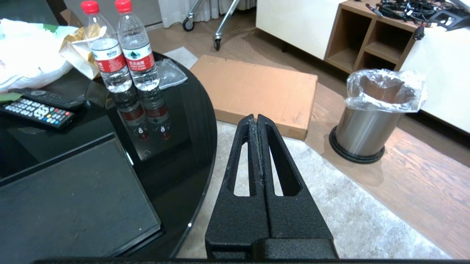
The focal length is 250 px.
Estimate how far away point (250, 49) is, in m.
1.800
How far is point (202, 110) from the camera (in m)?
0.570
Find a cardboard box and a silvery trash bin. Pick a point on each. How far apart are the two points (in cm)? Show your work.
Cardboard box: at (250, 88), depth: about 127.4 cm
Silvery trash bin: at (387, 94), depth: about 93.4 cm
Difference across the image: about 51.4 cm
Depth difference = 127.4 - 93.4 = 34.0 cm
Straight-line distance = sqrt(difference across the image^2 + depth difference^2) = sqrt(51.4^2 + 34.0^2) = 61.6 cm
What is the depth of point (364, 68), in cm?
128.3
